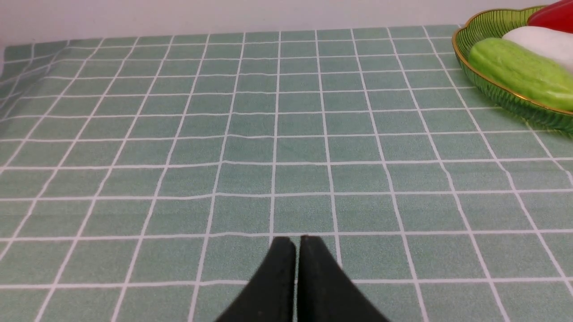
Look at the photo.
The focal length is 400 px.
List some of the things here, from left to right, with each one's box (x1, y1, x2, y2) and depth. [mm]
1. green woven basket: [452, 6, 573, 133], 500 mm
2. green plush vegetable: [468, 38, 573, 111], 393 mm
3. white plush vegetable: [502, 26, 573, 73], 420 mm

